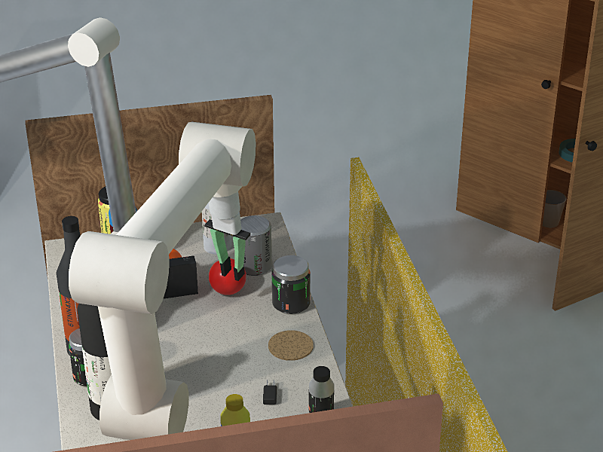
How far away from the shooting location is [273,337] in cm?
244.8

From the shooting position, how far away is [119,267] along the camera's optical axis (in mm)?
1762

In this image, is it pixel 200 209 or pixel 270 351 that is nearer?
pixel 200 209

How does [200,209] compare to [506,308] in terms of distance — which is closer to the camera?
[200,209]

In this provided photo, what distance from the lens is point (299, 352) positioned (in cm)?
241.1

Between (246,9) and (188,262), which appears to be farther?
(246,9)

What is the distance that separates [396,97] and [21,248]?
5.329 ft

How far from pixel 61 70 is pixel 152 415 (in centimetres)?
325.3

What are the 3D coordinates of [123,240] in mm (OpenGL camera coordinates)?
(-259, -21, -1792)

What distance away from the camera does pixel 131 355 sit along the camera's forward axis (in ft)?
6.156

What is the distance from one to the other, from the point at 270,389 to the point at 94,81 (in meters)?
0.651

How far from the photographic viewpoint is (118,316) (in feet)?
5.974

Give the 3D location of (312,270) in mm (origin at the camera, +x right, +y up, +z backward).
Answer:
(34, -137, -3846)

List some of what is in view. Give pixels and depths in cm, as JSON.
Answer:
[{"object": "box", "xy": [182, 277], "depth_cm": 254.2}, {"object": "charger", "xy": [270, 394], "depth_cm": 229.2}]

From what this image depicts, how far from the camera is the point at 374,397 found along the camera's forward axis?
2868 millimetres

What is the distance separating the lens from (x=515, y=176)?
3.901 m

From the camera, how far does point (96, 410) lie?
2247 millimetres

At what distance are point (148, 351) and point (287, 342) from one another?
1.923ft
